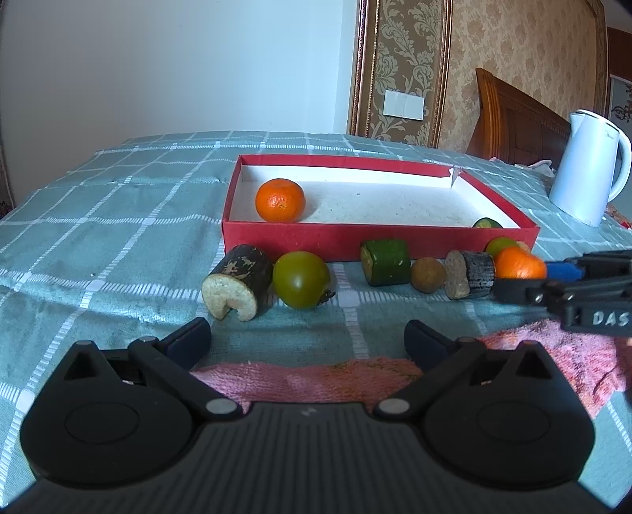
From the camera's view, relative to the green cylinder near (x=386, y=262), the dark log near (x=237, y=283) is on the left.
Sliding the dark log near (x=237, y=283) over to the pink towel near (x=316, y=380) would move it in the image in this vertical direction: down.
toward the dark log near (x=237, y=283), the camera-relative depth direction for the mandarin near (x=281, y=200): closer
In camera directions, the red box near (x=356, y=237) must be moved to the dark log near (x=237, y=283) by 71 mm to the left, 26 mm down and 60 mm back.
